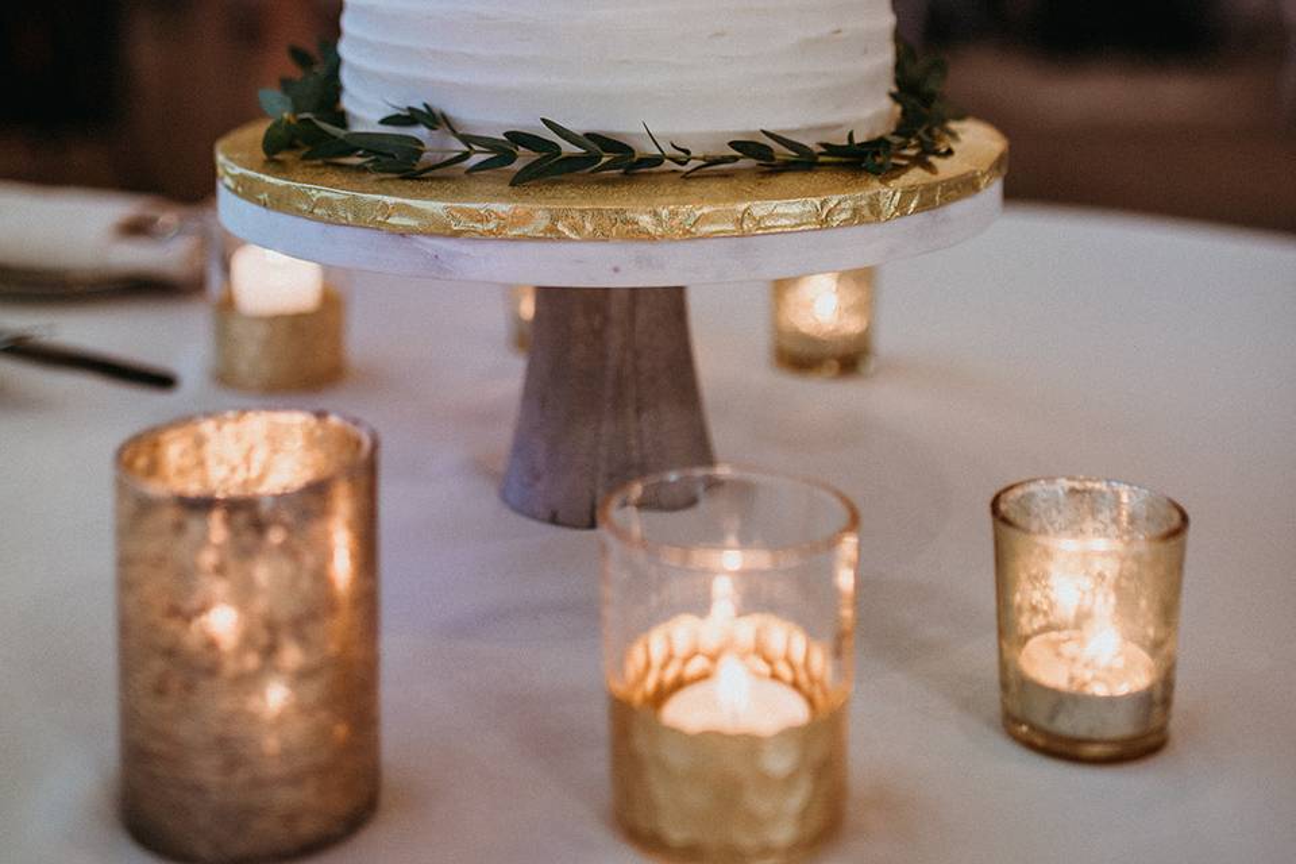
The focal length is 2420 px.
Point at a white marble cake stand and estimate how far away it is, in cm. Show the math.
Location: (589, 251)
Opposite edges: (238, 235), (994, 219)
Size in the image = √((994 - 238)² + (235 - 219)²) = 756 px
Actual size ≈ 25.8 cm
Depth = focal length · actual size / size in the image = 2420 · 25.8 / 756 = 82.6 cm
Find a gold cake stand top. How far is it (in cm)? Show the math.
Location: (605, 196)
Opposite edges: (238, 196), (999, 180)
Size in the image = √((999 - 238)² + (196 - 180)²) = 761 px
Actual size ≈ 25.6 cm
Depth = focal length · actual size / size in the image = 2420 · 25.6 / 761 = 81.4 cm
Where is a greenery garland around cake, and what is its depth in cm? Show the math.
Location: (589, 153)
Opposite edges: (265, 137), (956, 137)
Size in the image = 956 - 265 = 691 px
Actual size ≈ 24.4 cm
Depth = focal length · actual size / size in the image = 2420 · 24.4 / 691 = 85.5 cm
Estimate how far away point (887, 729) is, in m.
0.786
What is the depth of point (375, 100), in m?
0.873
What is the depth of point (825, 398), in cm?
111.9
